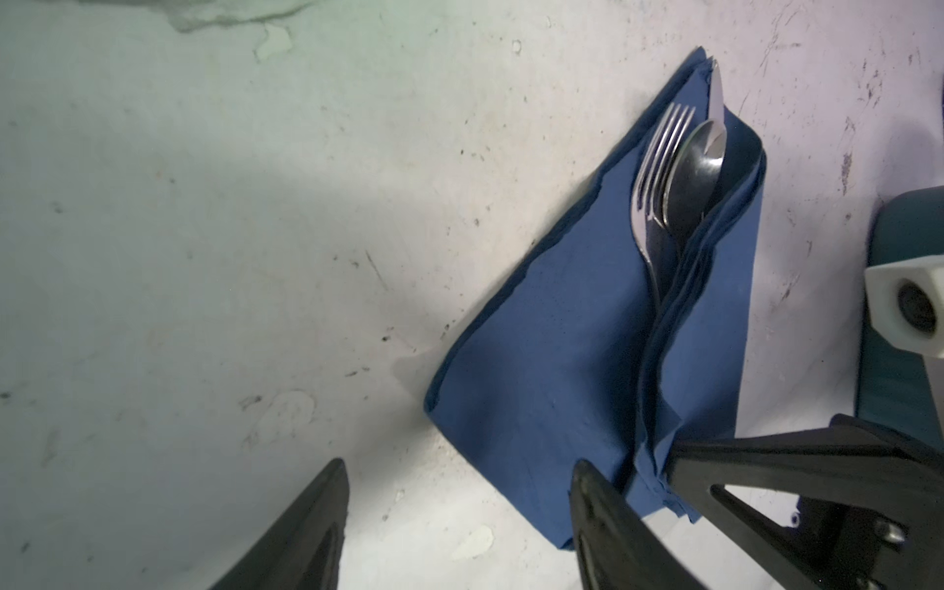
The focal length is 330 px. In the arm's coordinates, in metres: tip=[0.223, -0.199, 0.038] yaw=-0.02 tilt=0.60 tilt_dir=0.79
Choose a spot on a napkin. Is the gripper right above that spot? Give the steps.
Napkin: pixel (565, 379)
Going straight down, the gripper lands at: (432, 446)
Offset right in the picture ≈ 0.056 m
Offset up in the picture ≈ 0.015 m
Picture right, in the arm's axes = (cos(yaw), sin(yaw)) = (cos(-0.02), sin(-0.02)) = (1.000, -0.020)
Picture up, in the arm's axes = (-sin(yaw), cos(yaw)) = (0.020, 1.000)
Move = offset right * picture right + offset up * picture up = 0.056 * (1.000, -0.020) + 0.015 * (0.020, 1.000) = (0.056, 0.014) m
Target = tip + move = (0.223, -0.199) + (0.056, 0.014) = (0.279, -0.185) m
Distance to move = sqrt(0.056^2 + 0.014^2) = 0.058 m
Lined up (within 0.02 m)? 0.058 >= 0.02, so no
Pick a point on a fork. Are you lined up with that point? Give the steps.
Fork: pixel (650, 234)
Going straight down, the gripper lands at: (432, 446)
Offset right in the picture ≈ 0.102 m
Offset up in the picture ≈ 0.072 m
Picture right, in the arm's axes = (cos(yaw), sin(yaw)) = (cos(-0.02), sin(-0.02)) = (1.000, -0.020)
Picture up, in the arm's axes = (-sin(yaw), cos(yaw)) = (0.020, 1.000)
Move = offset right * picture right + offset up * picture up = 0.102 * (1.000, -0.020) + 0.072 * (0.020, 1.000) = (0.103, 0.070) m
Target = tip + move = (0.223, -0.199) + (0.103, 0.070) = (0.326, -0.129) m
Distance to move = sqrt(0.103^2 + 0.070^2) = 0.125 m
Lined up (within 0.02 m)? 0.125 >= 0.02, so no
